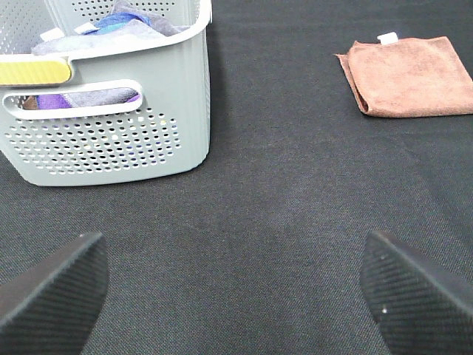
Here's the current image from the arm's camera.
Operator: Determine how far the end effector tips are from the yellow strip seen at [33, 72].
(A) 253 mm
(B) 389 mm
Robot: A
